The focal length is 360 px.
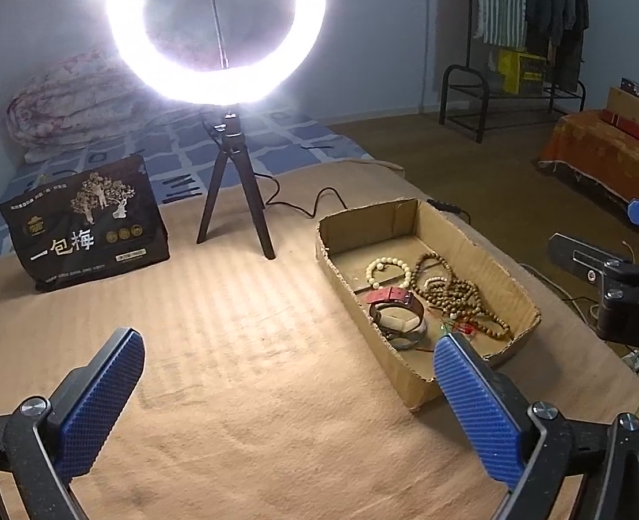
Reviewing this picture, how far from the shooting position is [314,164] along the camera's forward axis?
0.754m

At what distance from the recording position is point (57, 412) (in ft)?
0.204

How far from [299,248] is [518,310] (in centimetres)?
31.1

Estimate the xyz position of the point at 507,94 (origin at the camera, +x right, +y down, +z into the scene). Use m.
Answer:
(1.174, -0.965, 1.774)

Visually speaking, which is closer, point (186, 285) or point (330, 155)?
point (186, 285)

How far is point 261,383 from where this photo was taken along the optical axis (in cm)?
34.1

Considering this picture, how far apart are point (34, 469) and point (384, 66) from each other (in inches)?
86.22

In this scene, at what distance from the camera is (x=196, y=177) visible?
713 mm

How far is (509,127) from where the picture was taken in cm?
196.1

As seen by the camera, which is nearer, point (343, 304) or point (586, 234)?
point (343, 304)

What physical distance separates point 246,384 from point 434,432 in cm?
19.1

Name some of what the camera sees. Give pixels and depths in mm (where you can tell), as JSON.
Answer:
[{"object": "brown beads", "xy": [455, 294], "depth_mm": 406}, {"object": "watch", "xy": [393, 307]}]

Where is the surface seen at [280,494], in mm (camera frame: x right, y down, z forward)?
(-27, 199, 252)

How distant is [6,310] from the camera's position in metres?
0.377

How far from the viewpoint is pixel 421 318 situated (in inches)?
14.15

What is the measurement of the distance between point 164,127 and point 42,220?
2.444 ft

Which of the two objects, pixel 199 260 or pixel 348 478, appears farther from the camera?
pixel 199 260

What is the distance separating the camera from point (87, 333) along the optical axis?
37.2cm
